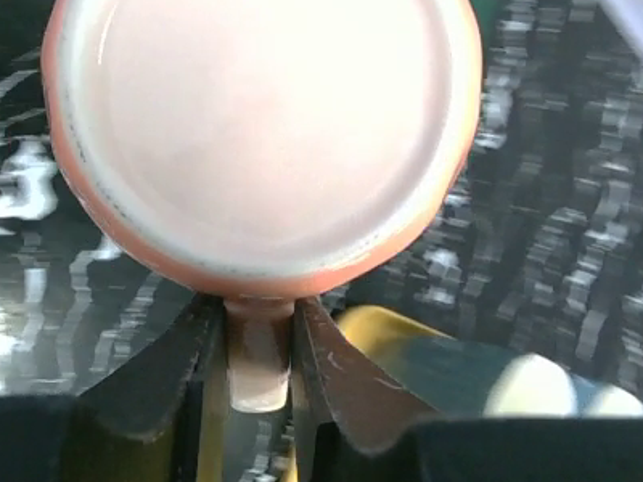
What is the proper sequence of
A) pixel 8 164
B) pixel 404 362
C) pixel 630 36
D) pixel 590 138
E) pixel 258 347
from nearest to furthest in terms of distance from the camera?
pixel 258 347, pixel 8 164, pixel 404 362, pixel 590 138, pixel 630 36

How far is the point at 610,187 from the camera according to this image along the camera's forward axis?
63.4 centimetres

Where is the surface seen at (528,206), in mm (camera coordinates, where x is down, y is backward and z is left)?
(-30, -548, -175)

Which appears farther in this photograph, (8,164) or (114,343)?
(114,343)

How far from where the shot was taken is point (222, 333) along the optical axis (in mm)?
122

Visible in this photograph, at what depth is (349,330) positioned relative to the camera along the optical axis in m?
0.412

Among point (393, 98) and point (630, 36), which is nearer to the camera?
point (393, 98)

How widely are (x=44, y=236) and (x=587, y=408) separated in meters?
0.334

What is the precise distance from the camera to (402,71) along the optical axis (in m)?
0.108

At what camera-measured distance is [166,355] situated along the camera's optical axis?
0.312 ft

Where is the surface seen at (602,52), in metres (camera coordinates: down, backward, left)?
(-0.181, -0.614, -0.268)

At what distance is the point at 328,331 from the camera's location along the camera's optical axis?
0.111 meters

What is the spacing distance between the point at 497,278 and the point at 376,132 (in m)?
0.439

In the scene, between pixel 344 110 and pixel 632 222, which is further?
pixel 632 222

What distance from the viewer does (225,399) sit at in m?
0.133

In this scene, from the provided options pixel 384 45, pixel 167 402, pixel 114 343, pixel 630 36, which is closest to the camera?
pixel 167 402

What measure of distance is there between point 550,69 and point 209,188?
1.710 ft

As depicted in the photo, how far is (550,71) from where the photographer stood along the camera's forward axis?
1.835ft

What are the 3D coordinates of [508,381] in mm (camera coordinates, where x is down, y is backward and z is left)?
(75, -344, -99)

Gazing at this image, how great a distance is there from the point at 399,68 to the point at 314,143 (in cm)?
1.9

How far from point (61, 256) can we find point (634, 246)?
1.907ft

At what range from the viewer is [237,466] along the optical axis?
0.374m

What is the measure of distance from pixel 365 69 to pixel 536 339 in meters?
0.503
